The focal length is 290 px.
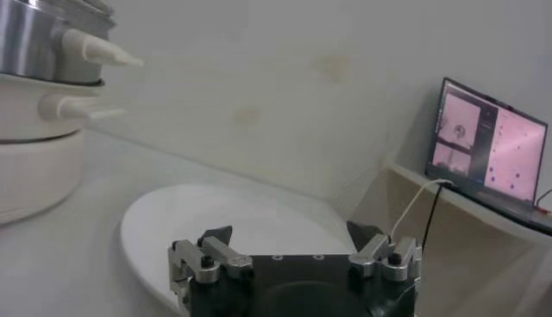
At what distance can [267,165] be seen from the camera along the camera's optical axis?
713mm

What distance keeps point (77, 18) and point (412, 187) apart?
0.67 m

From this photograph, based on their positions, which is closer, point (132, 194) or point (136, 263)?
point (136, 263)

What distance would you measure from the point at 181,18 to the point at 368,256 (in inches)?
25.01

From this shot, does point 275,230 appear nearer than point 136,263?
No

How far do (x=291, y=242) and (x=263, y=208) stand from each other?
8.7cm

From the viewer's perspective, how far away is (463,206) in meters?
0.51

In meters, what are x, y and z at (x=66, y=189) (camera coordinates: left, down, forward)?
(0.255, 0.031, 0.340)

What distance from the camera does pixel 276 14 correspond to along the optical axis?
644 mm

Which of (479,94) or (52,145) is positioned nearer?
(52,145)

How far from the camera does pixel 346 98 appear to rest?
2.348 feet

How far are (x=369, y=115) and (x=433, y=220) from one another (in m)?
0.29

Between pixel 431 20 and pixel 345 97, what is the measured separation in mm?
294

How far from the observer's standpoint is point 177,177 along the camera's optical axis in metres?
0.54

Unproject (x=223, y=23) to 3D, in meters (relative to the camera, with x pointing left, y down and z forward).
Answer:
(0.121, -0.311, 0.628)

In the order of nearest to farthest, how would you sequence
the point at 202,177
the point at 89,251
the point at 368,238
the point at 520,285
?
the point at 368,238, the point at 89,251, the point at 202,177, the point at 520,285

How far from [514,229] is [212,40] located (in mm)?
666

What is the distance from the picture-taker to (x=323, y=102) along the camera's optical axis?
2.320 ft

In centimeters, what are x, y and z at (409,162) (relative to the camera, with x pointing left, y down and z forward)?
(-36.6, -0.4, 79.0)

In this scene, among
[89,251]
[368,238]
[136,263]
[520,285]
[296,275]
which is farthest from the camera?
[520,285]

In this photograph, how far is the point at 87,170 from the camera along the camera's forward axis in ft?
1.44

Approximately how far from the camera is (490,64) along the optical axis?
2.513 feet

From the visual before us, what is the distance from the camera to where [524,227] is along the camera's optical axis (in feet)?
1.44
